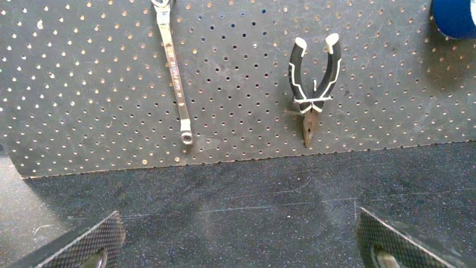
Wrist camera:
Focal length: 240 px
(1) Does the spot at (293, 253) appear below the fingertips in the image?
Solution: yes
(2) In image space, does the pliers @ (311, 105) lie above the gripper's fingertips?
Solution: yes
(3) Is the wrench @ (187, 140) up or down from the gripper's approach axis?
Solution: down
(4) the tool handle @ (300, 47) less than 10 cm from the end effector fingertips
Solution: no
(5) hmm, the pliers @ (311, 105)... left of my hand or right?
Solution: right
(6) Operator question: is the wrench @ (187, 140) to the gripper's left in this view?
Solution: yes
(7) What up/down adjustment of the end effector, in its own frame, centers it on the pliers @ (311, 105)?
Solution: 3.2 cm down
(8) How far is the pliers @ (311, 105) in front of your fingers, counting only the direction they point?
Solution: 23.5 cm
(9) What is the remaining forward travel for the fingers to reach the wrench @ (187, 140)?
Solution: 24.5 cm
